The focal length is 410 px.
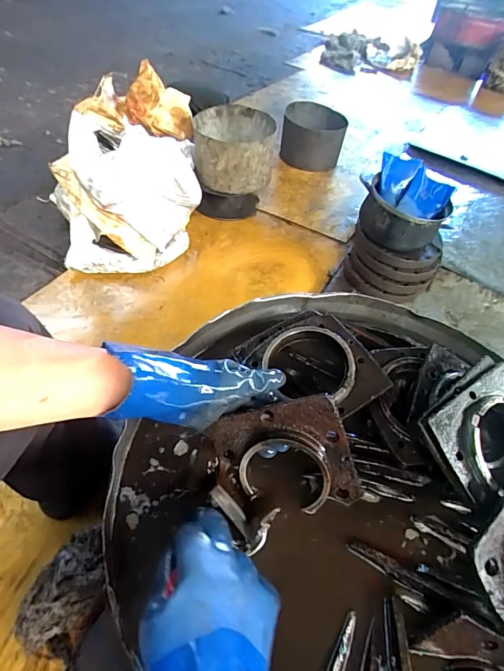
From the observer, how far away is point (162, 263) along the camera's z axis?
1313 millimetres

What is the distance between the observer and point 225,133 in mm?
1502

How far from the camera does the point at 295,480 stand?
1.628 ft

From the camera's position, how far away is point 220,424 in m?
0.488

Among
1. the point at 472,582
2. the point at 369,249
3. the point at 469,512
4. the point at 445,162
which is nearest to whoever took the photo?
the point at 472,582

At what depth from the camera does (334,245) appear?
1.442 metres

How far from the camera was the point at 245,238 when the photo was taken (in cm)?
143.2

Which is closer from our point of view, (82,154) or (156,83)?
(82,154)

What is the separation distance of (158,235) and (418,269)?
2.612ft

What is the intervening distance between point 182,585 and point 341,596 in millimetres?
213

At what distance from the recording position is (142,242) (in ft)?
4.279

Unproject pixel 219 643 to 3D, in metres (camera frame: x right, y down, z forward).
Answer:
(-0.021, 0.201, 0.265)

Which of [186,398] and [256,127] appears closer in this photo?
[186,398]

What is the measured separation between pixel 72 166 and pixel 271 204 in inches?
28.55

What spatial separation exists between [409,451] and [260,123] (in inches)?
52.56

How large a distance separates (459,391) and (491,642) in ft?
0.796

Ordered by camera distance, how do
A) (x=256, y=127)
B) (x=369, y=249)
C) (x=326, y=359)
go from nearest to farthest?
(x=326, y=359) → (x=369, y=249) → (x=256, y=127)

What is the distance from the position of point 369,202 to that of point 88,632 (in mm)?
1130

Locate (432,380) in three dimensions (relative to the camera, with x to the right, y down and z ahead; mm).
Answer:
(231, 57, 520)

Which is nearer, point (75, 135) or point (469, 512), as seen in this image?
point (469, 512)

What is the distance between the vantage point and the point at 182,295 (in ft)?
4.062

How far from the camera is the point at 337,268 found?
1.372 meters

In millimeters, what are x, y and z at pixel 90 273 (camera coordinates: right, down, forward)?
(-495, -190, 1243)
